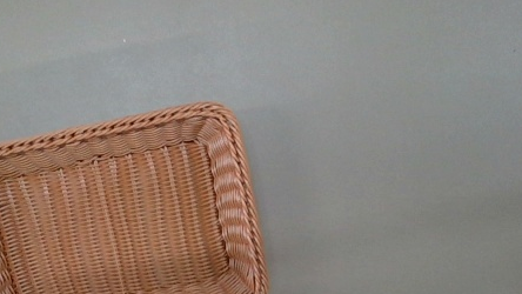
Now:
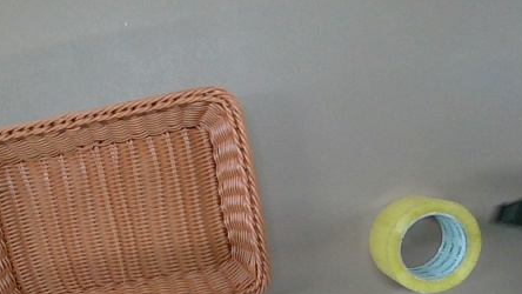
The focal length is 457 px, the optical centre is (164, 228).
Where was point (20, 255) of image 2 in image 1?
[20, 268]
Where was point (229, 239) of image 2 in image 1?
[227, 251]
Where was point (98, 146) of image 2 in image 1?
[97, 160]
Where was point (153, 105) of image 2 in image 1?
[151, 120]
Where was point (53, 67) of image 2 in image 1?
[53, 83]
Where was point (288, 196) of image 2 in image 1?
[286, 209]
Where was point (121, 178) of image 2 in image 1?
[120, 191]
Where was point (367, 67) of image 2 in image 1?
[362, 82]
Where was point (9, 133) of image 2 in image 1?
[10, 148]
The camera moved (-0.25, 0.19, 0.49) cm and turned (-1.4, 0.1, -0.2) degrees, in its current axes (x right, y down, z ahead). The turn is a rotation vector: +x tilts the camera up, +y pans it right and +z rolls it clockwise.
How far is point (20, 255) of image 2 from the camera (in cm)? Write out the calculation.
In image 1: (20, 268)
Lens distortion: small
Corrected for the turn = (20, 268) rotated by (1.4, -0.1, 0.2) degrees = (19, 256)
Parallax in x = 19 - 20 = -1 px, too small to triangulate
Estimated depth: about 56.3 cm
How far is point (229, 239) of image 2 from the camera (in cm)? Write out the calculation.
In image 1: (227, 251)
Lens distortion: small
Corrected for the turn = (227, 251) rotated by (1.4, -0.1, 0.2) degrees = (226, 240)
Parallax in x = 226 - 229 = -3 px, too small to triangulate
Estimated depth: about 55.6 cm
